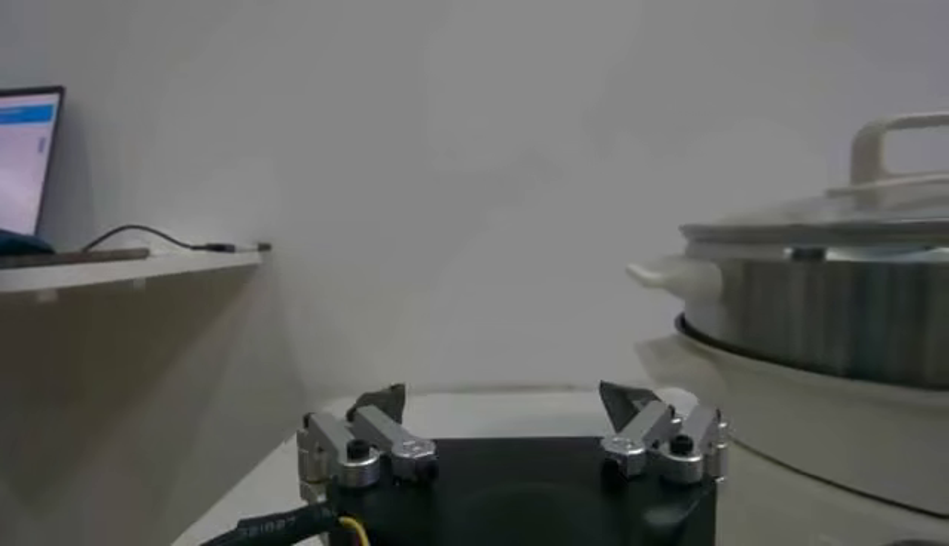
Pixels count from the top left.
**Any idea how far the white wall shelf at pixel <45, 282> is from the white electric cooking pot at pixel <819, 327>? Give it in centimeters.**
53.1 cm.

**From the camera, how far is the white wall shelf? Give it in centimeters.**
38.2 cm.

